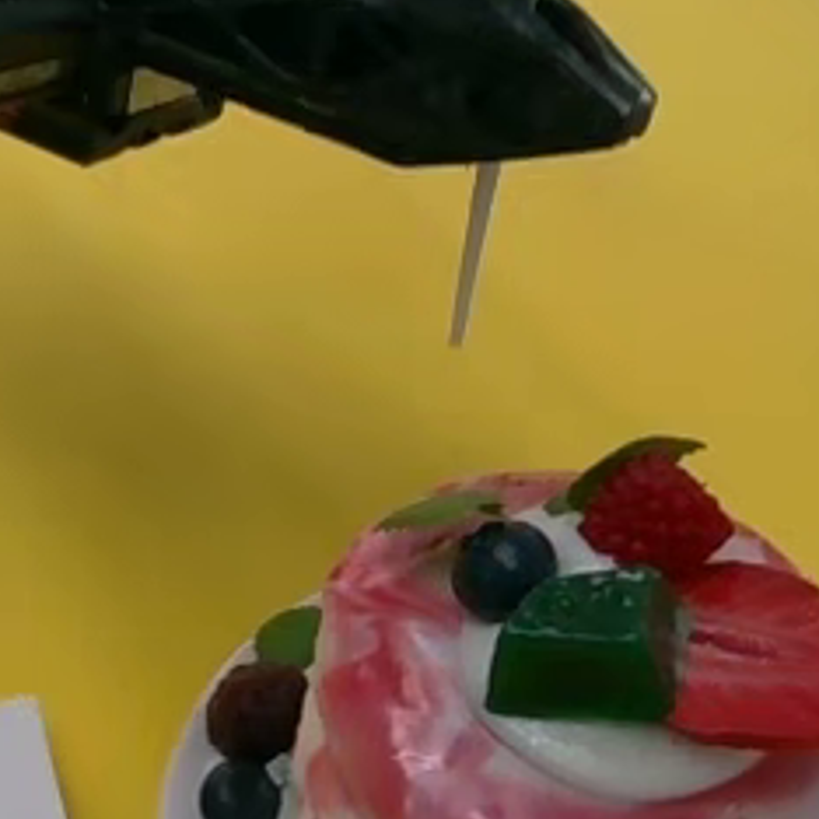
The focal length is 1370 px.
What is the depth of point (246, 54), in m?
0.189
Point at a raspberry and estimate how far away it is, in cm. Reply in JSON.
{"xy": [649, 519], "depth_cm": 18.7}
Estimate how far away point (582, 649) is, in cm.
17.1
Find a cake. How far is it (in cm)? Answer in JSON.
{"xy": [579, 722], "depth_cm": 17.6}
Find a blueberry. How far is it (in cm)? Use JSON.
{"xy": [502, 565], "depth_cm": 18.5}
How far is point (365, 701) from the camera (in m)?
0.186
